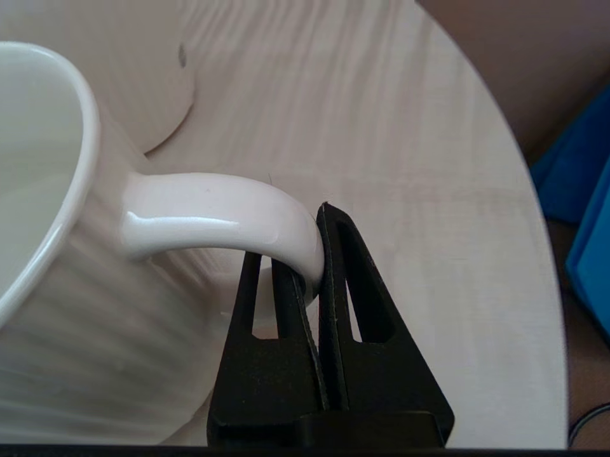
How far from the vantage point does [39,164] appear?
0.374 feet

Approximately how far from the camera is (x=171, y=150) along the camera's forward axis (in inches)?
7.78

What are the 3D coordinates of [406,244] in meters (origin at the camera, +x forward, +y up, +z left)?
(0.171, -0.006, -0.041)

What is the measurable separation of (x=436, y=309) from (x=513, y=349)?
0.029 meters

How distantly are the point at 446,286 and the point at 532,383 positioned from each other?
42 millimetres

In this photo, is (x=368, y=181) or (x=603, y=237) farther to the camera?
(x=603, y=237)

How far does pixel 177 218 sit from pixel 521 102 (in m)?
0.543

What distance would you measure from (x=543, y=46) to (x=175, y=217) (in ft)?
1.602

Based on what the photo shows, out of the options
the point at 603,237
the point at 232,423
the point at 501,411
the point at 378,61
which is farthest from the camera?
the point at 603,237

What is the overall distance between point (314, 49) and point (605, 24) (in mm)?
348

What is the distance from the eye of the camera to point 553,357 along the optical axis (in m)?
0.151

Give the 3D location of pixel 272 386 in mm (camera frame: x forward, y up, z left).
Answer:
(73, -28, 6)

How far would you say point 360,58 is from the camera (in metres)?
0.226

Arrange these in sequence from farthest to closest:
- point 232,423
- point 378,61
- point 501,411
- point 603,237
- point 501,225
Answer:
point 603,237 → point 378,61 → point 501,225 → point 501,411 → point 232,423

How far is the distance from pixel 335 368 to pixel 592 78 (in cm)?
53.5

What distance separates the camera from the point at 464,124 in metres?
0.207

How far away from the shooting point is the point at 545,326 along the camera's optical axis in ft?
0.513

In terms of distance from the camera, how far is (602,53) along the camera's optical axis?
17.29 inches

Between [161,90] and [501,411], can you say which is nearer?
[501,411]

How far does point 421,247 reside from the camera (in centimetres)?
17.1

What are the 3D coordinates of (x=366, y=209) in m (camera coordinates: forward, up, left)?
(0.179, 0.008, -0.026)

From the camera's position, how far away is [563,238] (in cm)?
49.2

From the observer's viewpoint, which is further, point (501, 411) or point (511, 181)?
point (511, 181)
